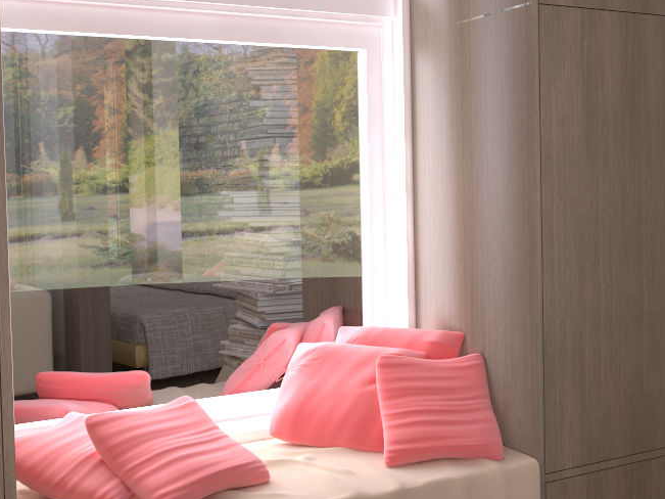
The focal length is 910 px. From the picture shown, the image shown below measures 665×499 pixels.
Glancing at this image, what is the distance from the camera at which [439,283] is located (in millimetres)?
2945

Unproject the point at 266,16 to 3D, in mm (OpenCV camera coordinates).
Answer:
(-211, -738, 2847)

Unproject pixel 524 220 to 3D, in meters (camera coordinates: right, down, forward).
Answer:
(0.54, -0.08, 2.57)

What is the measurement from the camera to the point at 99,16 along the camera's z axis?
2606 mm

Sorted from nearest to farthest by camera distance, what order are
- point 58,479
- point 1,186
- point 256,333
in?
1. point 1,186
2. point 58,479
3. point 256,333

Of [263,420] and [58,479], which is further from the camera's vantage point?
[263,420]

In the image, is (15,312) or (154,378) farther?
(154,378)

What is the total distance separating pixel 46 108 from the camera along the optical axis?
2568mm

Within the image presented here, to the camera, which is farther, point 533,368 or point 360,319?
point 360,319

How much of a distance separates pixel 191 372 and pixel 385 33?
129cm

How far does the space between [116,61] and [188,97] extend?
0.24 metres

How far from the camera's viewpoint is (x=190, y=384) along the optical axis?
9.27 feet

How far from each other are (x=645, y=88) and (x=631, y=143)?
17cm

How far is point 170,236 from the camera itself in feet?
9.08

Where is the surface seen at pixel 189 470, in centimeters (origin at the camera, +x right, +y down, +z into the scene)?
(-35, 54, 223)

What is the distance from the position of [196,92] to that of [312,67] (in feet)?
1.37

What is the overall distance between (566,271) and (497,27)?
731 mm

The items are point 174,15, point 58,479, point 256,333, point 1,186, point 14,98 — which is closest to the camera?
point 1,186

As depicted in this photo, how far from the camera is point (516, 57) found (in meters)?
2.56

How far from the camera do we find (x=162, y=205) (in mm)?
2751

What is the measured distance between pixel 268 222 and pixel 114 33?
76 centimetres

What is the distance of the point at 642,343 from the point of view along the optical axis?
2755 millimetres

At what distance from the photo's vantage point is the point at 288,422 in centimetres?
271
